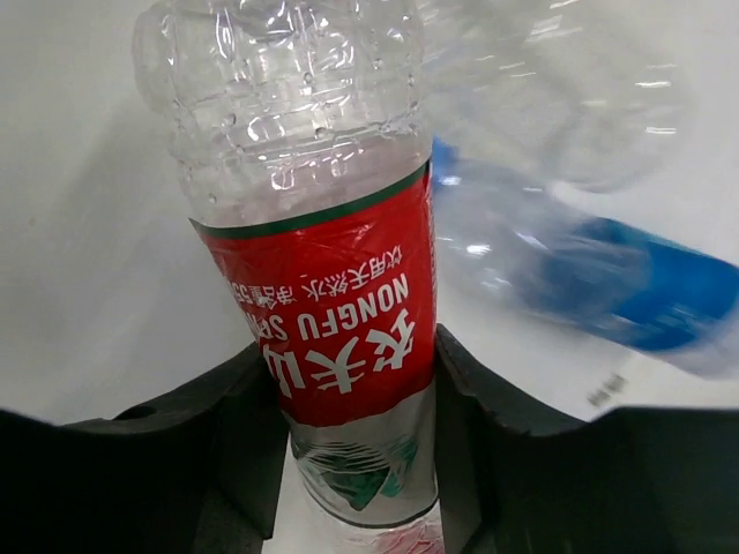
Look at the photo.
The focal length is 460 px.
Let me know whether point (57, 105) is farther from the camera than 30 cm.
no
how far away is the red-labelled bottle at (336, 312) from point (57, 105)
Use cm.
15.6
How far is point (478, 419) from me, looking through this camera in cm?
7.3
